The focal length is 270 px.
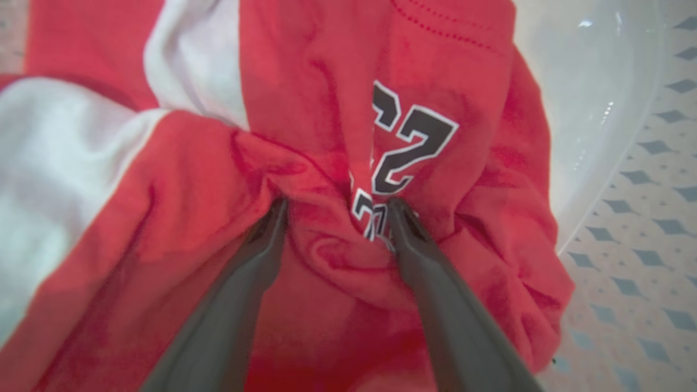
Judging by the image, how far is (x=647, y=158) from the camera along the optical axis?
0.13 meters
